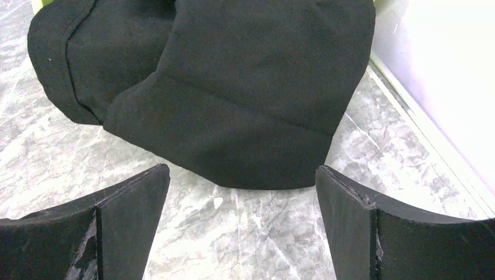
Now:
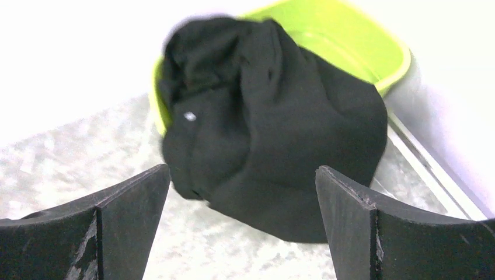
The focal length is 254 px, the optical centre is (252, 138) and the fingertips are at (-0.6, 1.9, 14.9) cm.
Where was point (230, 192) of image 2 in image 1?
[139, 103]
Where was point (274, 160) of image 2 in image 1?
[210, 54]
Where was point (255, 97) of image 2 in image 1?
out of view
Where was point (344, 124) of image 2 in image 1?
[318, 19]
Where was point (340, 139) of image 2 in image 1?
[310, 42]
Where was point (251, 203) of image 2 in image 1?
[171, 123]
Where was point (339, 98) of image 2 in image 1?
out of view
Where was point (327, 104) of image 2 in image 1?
out of view
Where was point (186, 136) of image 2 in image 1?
[74, 13]
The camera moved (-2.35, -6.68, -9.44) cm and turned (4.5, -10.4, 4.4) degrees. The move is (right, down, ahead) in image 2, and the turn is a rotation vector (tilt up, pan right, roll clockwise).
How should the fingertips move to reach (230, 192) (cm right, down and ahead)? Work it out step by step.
In image 1: (139, 103)
Lens distortion: small
Corrected for the turn = (139, 103) rotated by (-4.5, 10.4, -4.4) degrees = (190, 131)
Disparity in y = 131 − 192 = -61 px
Pixels from centre = 131 − 138 = -7 px
Depth = (focal length × move down − pixels from centre × move ahead) ÷ disparity = (254 × (-6.68) − (-7) × (-9.44)) ÷ (-61) = (-1696.72 − 66.08) ÷ (-61) = -1762.8 ÷ (-61) = 28.9 cm
Right of the camera = (x − centre x) × depth ÷ focal length = (230 − 252) × 28.9 ÷ 254 = -2.5 cm
Down from the camera = (y − centre y) × depth ÷ focal length = (192 − 138) × 28.9 ÷ 254 = 6.1 cm
From the fingertips = (right, down, depth) − fingertips = (-2.5, 6.1, 28.9) − (-0.6, 1.9, 14.9) = (-1.9, 4.2, 14.0) cm
If I closed now, would that point be between the fingertips? no
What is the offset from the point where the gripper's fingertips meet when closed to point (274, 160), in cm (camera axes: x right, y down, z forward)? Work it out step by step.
In image 1: (210, 54)
Lens distortion: small
Corrected for the turn = (210, 54) rotated by (-4.5, 10.4, -4.4) degrees = (252, 78)
Disparity in y = 78 − 160 = -82 px
Pixels from centre = 78 − 138 = -60 px
Depth = (focal length × move down − pixels from centre × move ahead) ÷ disparity = (254 × (-6.68) − (-60) × (-9.44)) ÷ (-82) = (-1696.72 − 566.4) ÷ (-82) = -2263.12 ÷ (-82) = 27.6 cm
Right of the camera = (x − centre x) × depth ÷ focal length = (274 − 252) × 27.6 ÷ 254 = 2.4 cm
Down from the camera = (y − centre y) × depth ÷ focal length = (160 − 138) × 27.6 ÷ 254 = 2.4 cm
From the fingertips = (right, down, depth) − fingertips = (2.4, 2.4, 27.6) − (-0.6, 1.9, 14.9) = (3.0, 0.5, 12.7) cm
If I closed now, would that point be between the fingertips? no
